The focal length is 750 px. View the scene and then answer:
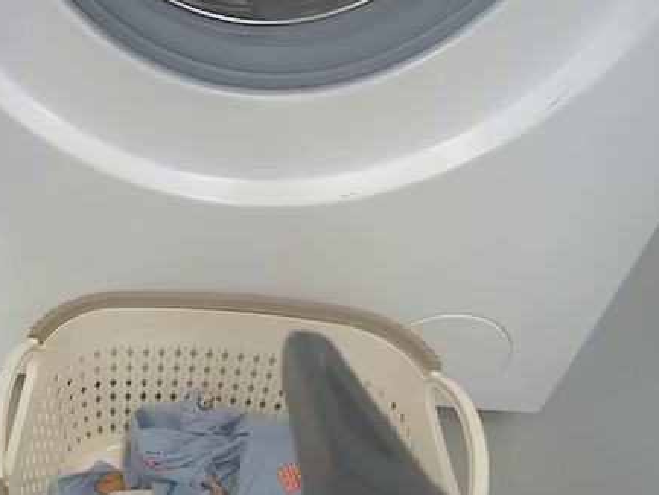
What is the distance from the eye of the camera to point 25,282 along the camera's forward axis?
1.656 feet

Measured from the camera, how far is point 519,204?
1.696ft

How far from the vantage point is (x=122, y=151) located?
0.464 meters

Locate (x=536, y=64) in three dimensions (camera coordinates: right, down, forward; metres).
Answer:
(0.116, -0.105, 0.468)

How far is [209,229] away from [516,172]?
0.194 meters

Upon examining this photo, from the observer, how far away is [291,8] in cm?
45.1

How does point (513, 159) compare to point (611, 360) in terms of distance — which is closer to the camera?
point (513, 159)

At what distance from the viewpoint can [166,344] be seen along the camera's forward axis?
536mm

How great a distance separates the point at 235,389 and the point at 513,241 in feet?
0.723

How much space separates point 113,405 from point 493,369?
0.958 feet

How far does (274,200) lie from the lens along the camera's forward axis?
0.493m

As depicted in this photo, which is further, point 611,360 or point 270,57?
point 611,360

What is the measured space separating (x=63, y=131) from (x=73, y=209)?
5.5cm

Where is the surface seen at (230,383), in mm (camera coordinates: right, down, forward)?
(-74, 102, 563)

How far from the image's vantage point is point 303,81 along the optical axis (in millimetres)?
458

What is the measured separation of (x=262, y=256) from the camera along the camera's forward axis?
20.44 inches

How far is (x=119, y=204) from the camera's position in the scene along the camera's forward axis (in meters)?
0.474

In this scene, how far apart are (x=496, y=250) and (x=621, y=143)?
10.0cm

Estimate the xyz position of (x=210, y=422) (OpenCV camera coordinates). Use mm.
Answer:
(-85, 126, 537)

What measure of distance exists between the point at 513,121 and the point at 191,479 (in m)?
0.294

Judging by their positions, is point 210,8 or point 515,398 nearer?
point 210,8
